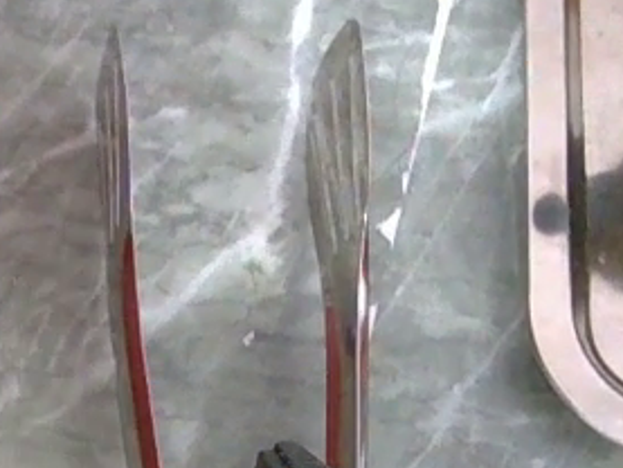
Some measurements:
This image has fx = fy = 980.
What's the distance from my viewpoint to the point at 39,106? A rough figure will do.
11 in.

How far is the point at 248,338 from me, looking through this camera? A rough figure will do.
10 in.

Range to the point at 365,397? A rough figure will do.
10 in.

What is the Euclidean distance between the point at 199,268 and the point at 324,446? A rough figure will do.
2 in.

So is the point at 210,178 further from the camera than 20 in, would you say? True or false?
False.

